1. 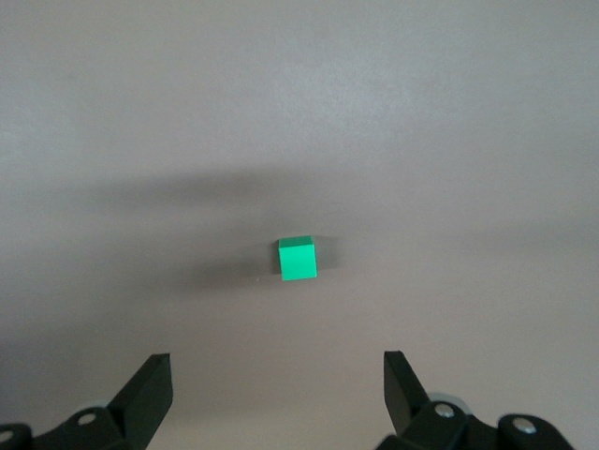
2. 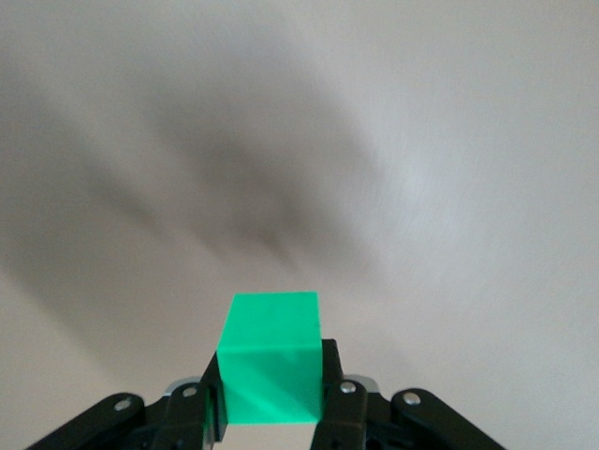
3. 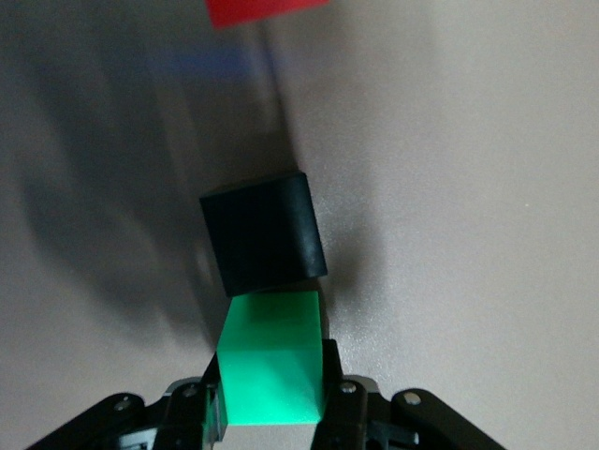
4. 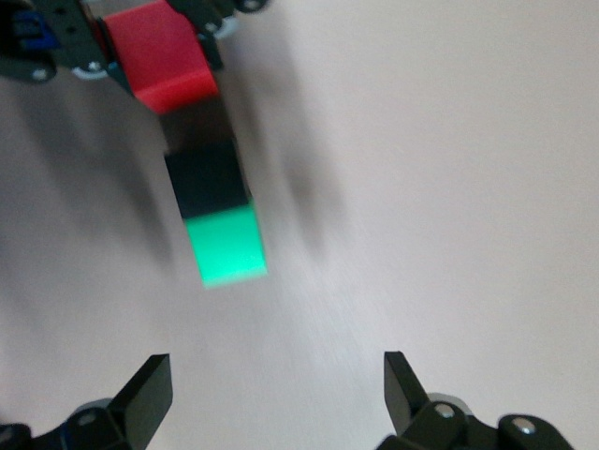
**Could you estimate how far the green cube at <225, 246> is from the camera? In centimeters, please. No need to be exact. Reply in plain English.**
The camera sees the green cube at <225, 246> at a depth of 19 cm.

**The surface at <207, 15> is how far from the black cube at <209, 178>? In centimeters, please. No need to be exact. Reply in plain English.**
The distance of the black cube at <209, 178> from the surface at <207, 15> is about 7 cm.

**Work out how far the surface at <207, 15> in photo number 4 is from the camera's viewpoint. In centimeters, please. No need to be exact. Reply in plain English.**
Along the camera's viewing axis, the surface at <207, 15> in photo number 4 is 15 cm out.

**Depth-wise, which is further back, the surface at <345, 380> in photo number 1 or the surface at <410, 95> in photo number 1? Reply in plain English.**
Between the surface at <345, 380> in photo number 1 and the surface at <410, 95> in photo number 1, the greater distance from the camera belongs to the surface at <345, 380> in photo number 1.

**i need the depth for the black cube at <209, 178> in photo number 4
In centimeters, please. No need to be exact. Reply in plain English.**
The distance from the camera to the black cube at <209, 178> in photo number 4 is 18 cm.

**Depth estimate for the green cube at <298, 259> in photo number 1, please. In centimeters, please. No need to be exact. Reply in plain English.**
Measured from the camera, the green cube at <298, 259> in photo number 1 is 37 cm away.

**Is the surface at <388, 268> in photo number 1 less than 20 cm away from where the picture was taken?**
no

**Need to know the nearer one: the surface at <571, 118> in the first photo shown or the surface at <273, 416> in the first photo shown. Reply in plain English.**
In the depth comparison of the surface at <571, 118> in the first photo shown and the surface at <273, 416> in the first photo shown, the closer one is the surface at <571, 118> in the first photo shown.

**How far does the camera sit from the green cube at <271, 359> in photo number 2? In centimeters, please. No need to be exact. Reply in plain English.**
The green cube at <271, 359> in photo number 2 sits 12 cm from the camera.

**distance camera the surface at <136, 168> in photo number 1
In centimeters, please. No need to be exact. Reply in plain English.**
From where the picture was taken, the surface at <136, 168> in photo number 1 is about 37 cm away.

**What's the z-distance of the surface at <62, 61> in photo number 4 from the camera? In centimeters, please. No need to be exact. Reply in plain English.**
The estimated depth of the surface at <62, 61> in photo number 4 from the camera is 14 cm.

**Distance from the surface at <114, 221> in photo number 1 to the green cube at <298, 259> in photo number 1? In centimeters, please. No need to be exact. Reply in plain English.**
distance from the green cube at <298, 259> in photo number 1 to the surface at <114, 221> in photo number 1 is roughly 20 cm

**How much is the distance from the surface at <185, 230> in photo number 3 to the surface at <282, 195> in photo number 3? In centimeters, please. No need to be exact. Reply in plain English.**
Between the surface at <185, 230> in photo number 3 and the surface at <282, 195> in photo number 3, the distance is 5 cm.

